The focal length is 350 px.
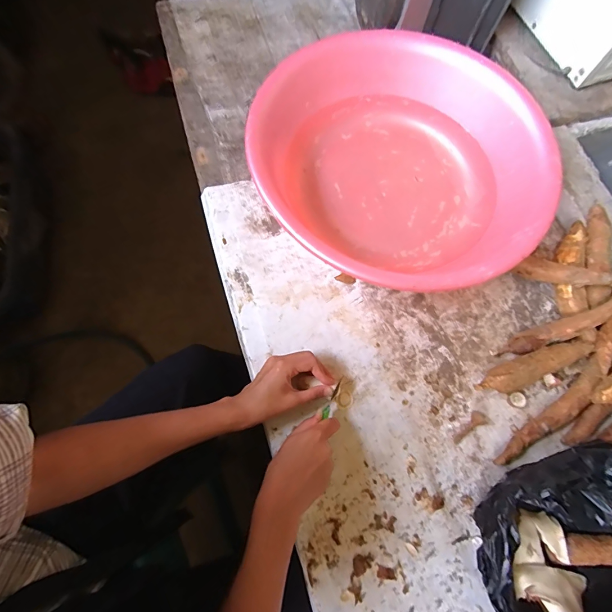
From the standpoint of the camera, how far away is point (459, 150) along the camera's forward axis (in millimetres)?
575

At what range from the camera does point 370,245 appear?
1.734 ft

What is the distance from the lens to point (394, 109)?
0.590 metres

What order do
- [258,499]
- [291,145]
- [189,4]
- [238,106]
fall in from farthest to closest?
[189,4] > [238,106] > [291,145] > [258,499]

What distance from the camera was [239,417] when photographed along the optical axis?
1.311 ft

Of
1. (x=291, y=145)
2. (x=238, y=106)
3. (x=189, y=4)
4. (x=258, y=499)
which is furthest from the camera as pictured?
(x=189, y=4)

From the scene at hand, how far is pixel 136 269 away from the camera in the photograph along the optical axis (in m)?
1.127

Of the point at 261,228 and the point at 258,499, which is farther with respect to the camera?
the point at 261,228

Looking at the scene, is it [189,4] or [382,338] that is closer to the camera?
[382,338]

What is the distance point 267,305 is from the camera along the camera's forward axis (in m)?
0.501

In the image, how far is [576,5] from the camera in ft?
1.924

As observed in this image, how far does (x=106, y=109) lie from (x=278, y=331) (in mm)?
1151

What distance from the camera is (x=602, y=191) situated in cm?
58.5

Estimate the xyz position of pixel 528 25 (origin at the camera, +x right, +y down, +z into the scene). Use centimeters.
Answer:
(41.5, -52.4, 65.0)

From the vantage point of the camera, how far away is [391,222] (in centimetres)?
53.9

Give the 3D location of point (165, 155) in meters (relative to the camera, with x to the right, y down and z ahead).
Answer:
(-0.498, -0.532, 1.232)

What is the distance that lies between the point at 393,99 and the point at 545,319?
0.430 m

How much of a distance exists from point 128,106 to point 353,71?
100.0 centimetres

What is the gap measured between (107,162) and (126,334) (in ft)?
1.969

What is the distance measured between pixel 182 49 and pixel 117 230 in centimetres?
72.4

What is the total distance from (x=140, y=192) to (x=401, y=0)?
99.8cm

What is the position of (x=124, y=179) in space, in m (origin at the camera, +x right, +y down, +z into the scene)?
(-0.626, -0.438, 1.203)

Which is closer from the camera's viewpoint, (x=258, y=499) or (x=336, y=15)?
(x=258, y=499)
